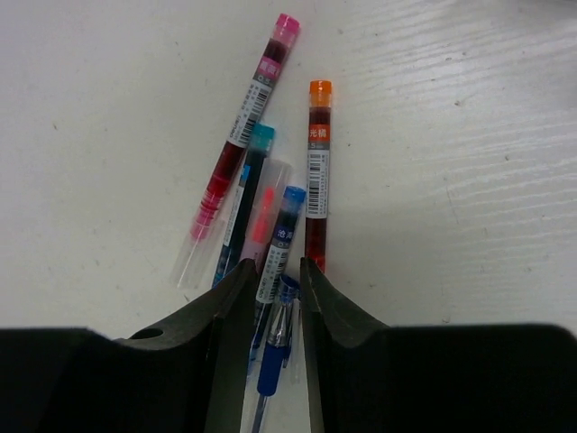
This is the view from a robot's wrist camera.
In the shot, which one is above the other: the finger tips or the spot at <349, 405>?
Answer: the finger tips
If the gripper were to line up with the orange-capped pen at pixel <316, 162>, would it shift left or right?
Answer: right
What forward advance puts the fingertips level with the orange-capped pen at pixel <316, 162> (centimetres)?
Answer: 4
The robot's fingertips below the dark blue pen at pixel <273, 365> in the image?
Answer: no
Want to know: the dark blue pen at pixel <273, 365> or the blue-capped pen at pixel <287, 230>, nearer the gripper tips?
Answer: blue-capped pen
